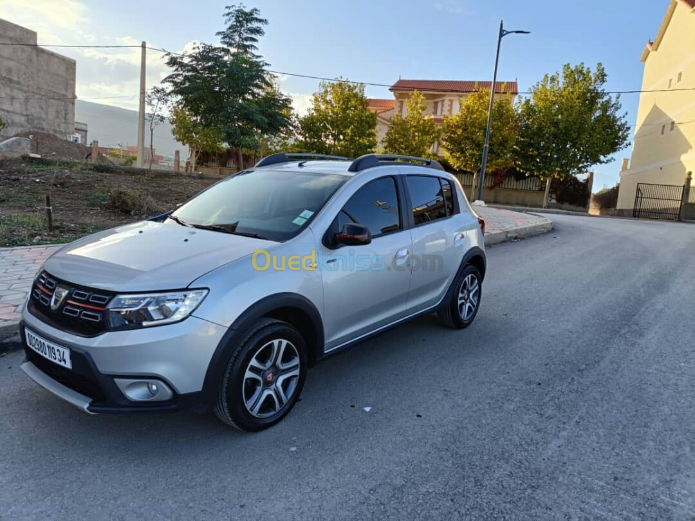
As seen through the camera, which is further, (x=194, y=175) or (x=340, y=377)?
(x=194, y=175)

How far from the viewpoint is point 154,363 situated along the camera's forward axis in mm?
2619

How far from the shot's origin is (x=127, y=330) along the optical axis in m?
2.63

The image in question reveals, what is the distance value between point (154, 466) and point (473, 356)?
2.90 meters

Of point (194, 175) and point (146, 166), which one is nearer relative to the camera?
point (194, 175)

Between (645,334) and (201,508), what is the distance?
190 inches

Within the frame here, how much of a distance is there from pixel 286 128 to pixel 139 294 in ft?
79.2

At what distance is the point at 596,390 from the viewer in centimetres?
388

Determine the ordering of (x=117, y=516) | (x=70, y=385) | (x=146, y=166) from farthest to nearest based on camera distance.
(x=146, y=166) > (x=70, y=385) > (x=117, y=516)

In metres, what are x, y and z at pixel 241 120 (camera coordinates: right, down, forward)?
(-4.92, -6.50, 22.67)

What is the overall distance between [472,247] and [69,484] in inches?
157

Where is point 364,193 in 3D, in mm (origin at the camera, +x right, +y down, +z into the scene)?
(137, -534, 3914)

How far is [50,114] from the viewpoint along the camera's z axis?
118ft

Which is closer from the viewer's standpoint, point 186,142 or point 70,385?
point 70,385

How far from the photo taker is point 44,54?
114ft

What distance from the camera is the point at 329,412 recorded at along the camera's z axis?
11.2 feet

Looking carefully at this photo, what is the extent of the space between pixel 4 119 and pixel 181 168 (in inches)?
475

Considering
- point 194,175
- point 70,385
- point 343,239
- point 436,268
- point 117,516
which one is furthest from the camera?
point 194,175

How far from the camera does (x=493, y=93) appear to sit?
22.2 metres

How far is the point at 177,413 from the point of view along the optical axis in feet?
8.92

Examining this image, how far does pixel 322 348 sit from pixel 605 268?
23.5 feet

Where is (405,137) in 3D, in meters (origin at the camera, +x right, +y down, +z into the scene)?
(4.45, -9.41, 37.25)

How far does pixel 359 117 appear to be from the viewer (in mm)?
35094
